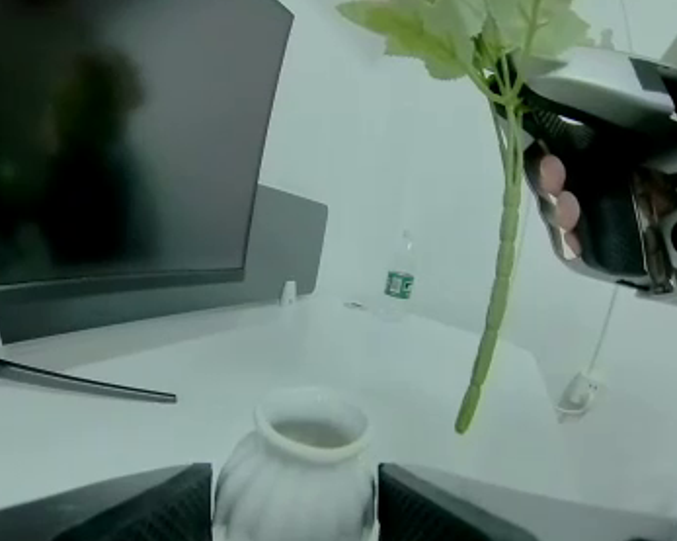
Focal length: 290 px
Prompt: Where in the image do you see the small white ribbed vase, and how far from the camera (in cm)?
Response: <291, 497>, 6.0 cm

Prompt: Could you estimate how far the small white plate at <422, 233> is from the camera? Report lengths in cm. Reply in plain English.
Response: This photo doesn't show any small white plate.

